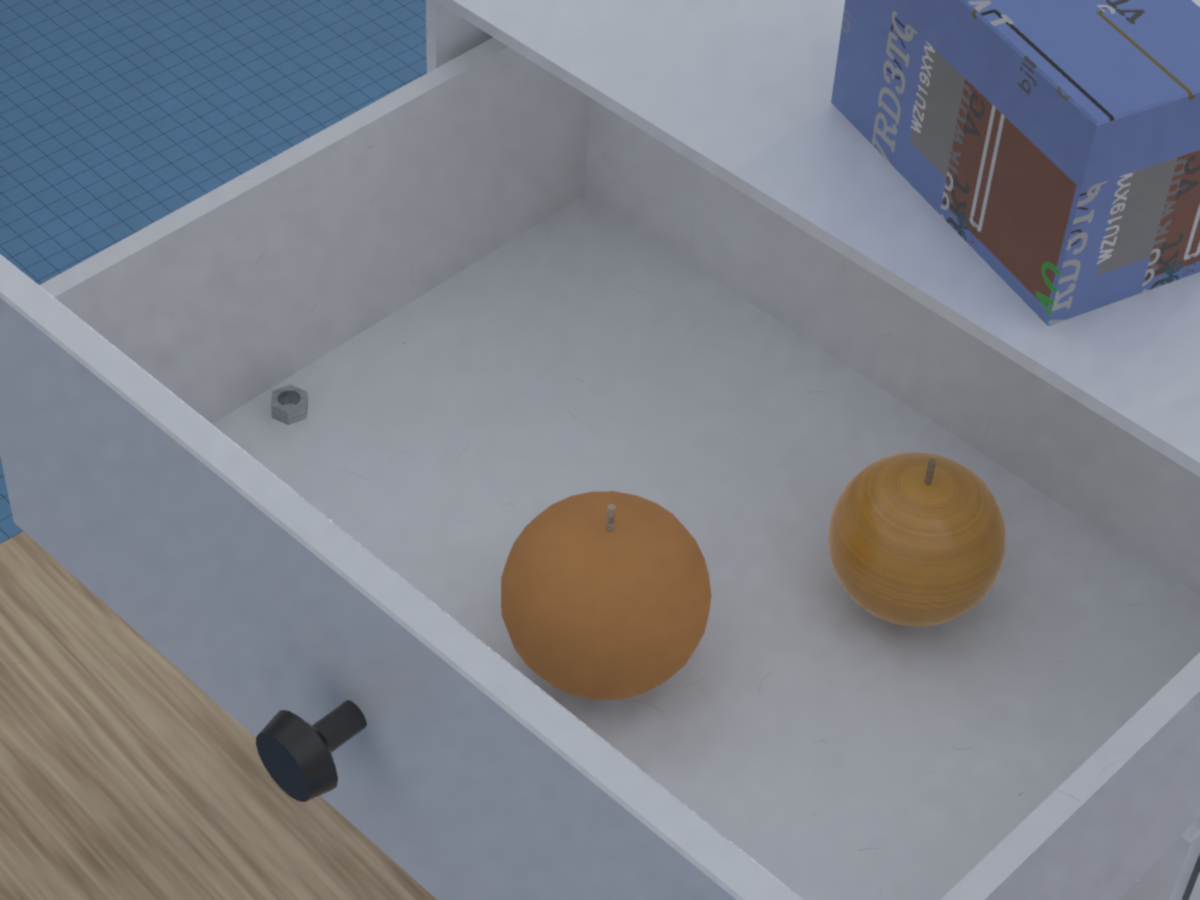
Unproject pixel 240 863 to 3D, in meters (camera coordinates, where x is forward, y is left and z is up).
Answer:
(1.023, 0.160, -0.184)

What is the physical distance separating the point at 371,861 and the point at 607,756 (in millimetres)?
455

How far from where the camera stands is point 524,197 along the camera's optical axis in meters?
0.914

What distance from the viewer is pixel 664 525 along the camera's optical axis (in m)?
0.736

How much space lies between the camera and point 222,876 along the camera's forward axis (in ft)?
3.340

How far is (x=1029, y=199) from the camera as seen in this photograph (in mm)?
697

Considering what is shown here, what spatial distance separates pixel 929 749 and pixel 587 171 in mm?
302

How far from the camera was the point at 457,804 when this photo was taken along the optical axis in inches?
25.92

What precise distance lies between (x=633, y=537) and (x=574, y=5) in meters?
0.210

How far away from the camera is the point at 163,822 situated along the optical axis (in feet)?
3.402

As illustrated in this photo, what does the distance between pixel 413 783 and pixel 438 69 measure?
290 mm

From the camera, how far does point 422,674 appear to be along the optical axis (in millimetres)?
632

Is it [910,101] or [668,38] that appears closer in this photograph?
[910,101]

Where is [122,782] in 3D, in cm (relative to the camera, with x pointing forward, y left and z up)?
(105.1, 21.8, -15.2)

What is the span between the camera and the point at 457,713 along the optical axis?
0.628 metres

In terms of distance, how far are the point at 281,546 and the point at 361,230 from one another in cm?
22.0

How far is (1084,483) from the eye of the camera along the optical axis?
0.817 m

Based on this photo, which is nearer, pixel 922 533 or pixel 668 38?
pixel 922 533

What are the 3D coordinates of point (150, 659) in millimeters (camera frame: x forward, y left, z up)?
(1103, 215, -100)

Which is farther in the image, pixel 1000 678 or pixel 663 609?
pixel 1000 678

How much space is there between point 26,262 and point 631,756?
175.7 cm
